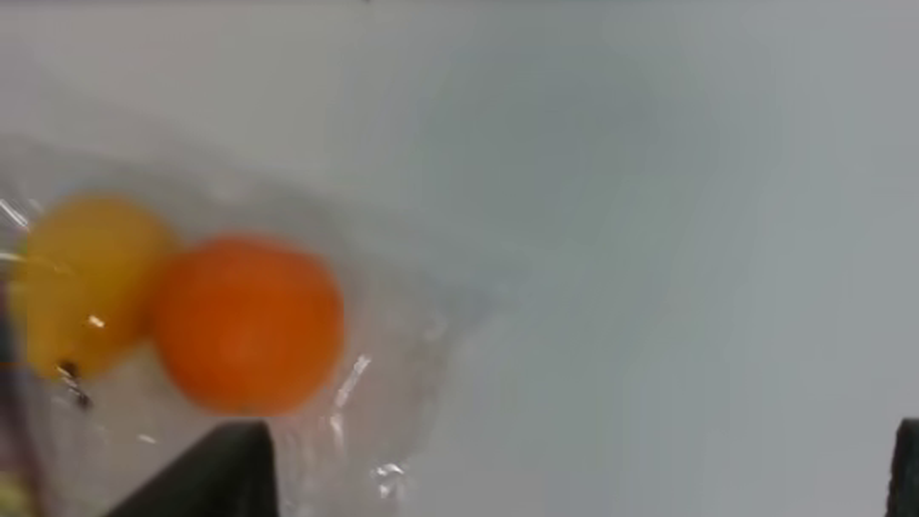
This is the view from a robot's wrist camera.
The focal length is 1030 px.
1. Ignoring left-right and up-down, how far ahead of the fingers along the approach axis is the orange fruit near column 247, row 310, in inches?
10.8 in.
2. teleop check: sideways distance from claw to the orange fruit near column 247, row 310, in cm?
11.4 cm left.
